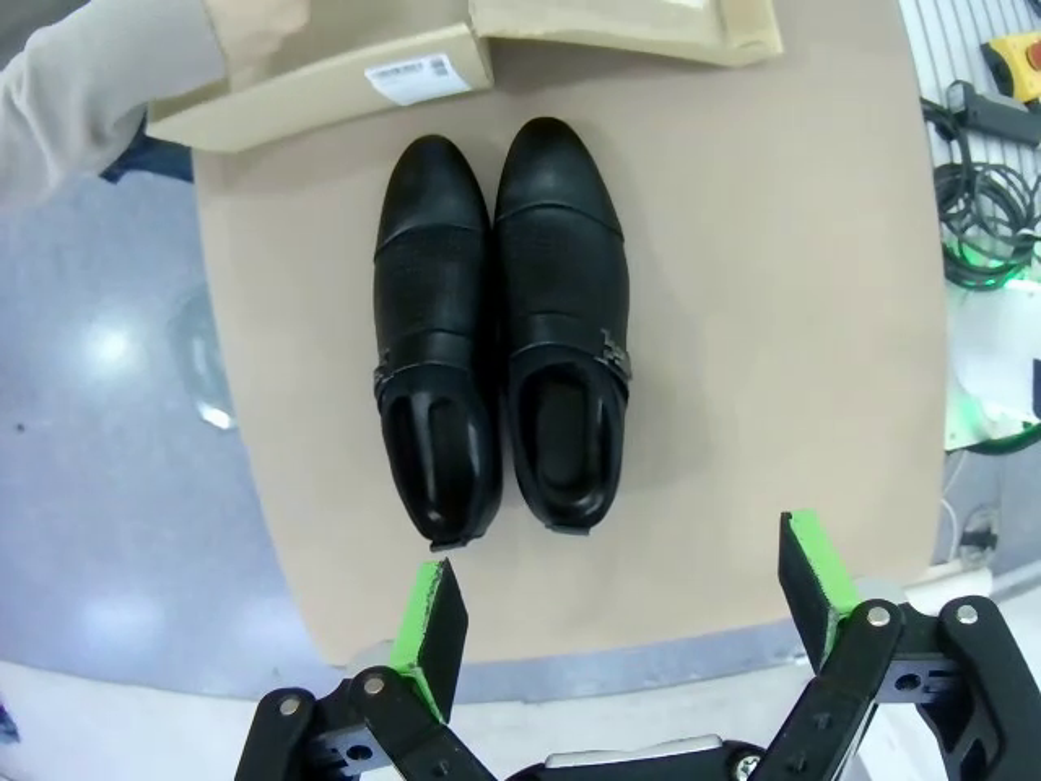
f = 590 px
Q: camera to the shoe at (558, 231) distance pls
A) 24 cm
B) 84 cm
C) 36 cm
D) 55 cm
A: C
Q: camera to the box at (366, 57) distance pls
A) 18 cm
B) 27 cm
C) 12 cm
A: B
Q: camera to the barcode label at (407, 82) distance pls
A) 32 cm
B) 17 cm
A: A
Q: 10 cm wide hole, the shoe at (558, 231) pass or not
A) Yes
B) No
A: A
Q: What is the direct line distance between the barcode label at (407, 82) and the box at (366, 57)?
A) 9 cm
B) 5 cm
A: B
